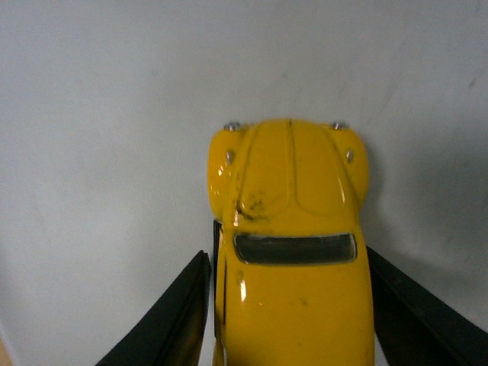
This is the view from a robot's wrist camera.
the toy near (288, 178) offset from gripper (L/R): 0.4 cm right
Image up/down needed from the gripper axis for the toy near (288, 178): up
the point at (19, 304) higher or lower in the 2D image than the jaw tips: lower
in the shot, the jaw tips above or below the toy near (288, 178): below
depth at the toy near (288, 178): 8.2 cm
